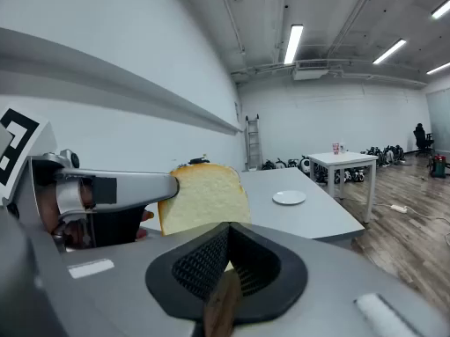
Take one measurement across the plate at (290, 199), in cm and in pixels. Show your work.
Real span: about 15.4 cm
Opposite edges: (272, 197), (306, 197)
Span in pixels = 306 - 272 = 34 px
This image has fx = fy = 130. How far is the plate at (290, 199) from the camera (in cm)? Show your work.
Depth = focal length * real span / span in pixels = 130 * 15.4 / 34 = 58.9 cm
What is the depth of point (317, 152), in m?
3.476
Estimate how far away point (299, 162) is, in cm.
335.3
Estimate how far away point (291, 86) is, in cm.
364.4
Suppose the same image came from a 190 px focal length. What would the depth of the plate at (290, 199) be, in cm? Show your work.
Depth = focal length * real span / span in pixels = 190 * 15.4 / 34 = 86.1 cm
